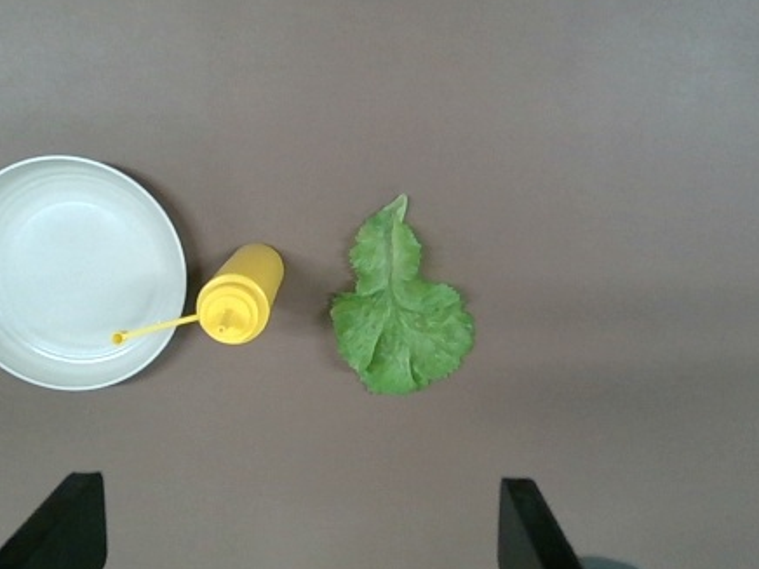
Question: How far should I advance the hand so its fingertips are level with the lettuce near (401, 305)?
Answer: 15.8 in.

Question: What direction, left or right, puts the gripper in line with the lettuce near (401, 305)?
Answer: Right.

